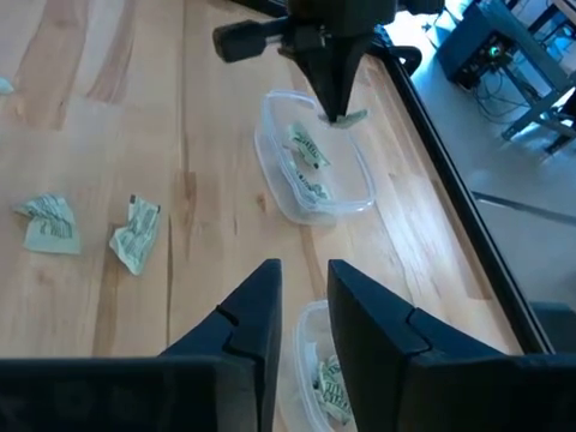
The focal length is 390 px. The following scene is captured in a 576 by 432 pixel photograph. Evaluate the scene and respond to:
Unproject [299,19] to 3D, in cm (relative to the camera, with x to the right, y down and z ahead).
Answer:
(0.9, -15.1, 30.0)

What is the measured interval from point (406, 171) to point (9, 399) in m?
0.508

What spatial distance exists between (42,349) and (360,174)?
1.149 ft

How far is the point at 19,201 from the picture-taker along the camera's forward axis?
0.258 m

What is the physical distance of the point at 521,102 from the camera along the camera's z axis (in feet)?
11.097

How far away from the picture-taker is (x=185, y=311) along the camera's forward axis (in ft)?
0.878

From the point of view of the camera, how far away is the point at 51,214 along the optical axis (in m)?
0.249

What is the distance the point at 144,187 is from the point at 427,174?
37.1cm

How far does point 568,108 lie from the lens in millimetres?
3266

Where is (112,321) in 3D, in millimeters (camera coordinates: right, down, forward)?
(-111, 66, 242)

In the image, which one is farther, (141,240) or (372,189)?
(372,189)

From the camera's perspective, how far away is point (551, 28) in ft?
10.684

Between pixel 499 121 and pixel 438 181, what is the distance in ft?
10.724

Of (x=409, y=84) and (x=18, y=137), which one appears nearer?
(x=18, y=137)

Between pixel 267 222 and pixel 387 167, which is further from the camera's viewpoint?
pixel 387 167

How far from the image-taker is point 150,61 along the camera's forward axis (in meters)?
0.403

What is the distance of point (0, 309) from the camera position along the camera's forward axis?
218mm

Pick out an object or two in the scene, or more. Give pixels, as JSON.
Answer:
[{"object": "smaller bin", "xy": [309, 330]}]
